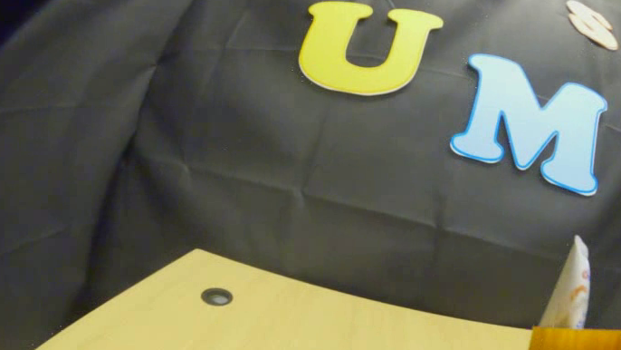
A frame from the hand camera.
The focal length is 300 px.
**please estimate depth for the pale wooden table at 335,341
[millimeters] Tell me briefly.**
405mm from the camera.

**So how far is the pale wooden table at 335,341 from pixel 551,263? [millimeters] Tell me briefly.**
approx 618mm

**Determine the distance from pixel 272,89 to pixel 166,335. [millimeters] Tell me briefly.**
roughly 653mm

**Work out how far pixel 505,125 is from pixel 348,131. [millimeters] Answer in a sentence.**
It's about 399mm.

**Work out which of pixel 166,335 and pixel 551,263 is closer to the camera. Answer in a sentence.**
Pixel 166,335 is closer to the camera.

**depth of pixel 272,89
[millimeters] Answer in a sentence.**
The camera is 725mm from pixel 272,89.

